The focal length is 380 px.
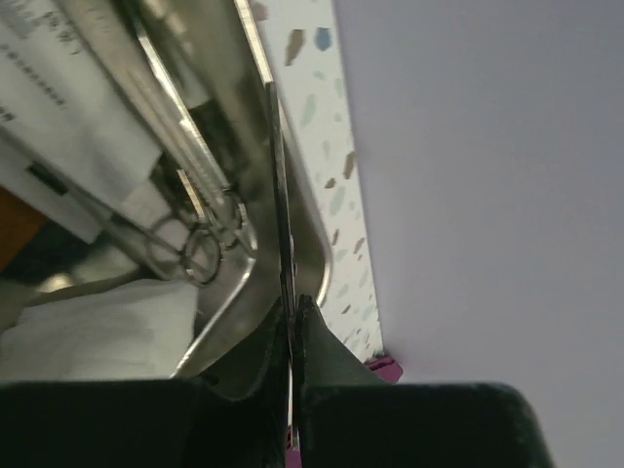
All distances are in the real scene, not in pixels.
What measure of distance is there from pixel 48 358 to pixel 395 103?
210mm

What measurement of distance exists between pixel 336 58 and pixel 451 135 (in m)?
0.081

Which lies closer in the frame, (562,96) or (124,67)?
(124,67)

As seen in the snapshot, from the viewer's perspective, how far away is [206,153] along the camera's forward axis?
0.513ft

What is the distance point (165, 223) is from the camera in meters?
0.149

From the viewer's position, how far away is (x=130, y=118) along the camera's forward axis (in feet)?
0.395

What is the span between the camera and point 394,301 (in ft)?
1.435

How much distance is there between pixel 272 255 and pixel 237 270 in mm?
20

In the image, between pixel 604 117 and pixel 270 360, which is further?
pixel 604 117

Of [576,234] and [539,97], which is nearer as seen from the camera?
[539,97]

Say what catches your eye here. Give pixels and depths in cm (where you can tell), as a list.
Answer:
- thin metal instrument (279, 195)
- white printed packet (68, 107): 10.4 cm
- metal tray (317, 244): 18.2 cm

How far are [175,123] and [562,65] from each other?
0.165 m

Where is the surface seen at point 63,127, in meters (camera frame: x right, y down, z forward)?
(-0.071, -0.031, 0.104)

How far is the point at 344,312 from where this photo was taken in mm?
380

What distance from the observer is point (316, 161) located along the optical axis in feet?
0.786

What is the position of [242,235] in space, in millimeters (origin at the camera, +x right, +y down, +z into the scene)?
(-39, -1, 195)

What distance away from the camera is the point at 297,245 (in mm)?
187

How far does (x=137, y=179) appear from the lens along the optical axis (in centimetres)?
13.0
